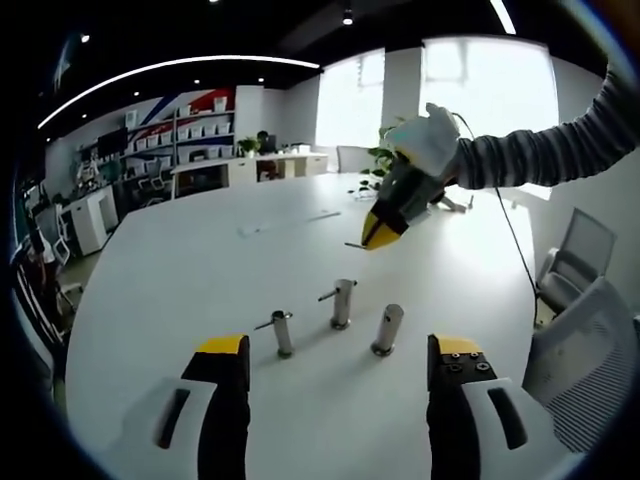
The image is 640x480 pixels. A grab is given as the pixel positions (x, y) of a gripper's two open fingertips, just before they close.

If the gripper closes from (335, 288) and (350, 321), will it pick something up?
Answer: Yes

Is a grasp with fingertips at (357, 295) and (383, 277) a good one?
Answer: No

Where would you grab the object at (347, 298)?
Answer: [[315, 318], [363, 290]]

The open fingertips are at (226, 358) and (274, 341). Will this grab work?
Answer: No

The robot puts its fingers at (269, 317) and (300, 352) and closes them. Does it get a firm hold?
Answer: Yes

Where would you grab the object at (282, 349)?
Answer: [[258, 344], [304, 326]]

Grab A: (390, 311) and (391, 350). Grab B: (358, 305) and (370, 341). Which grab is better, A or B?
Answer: A

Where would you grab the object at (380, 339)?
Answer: [[362, 339], [409, 320]]

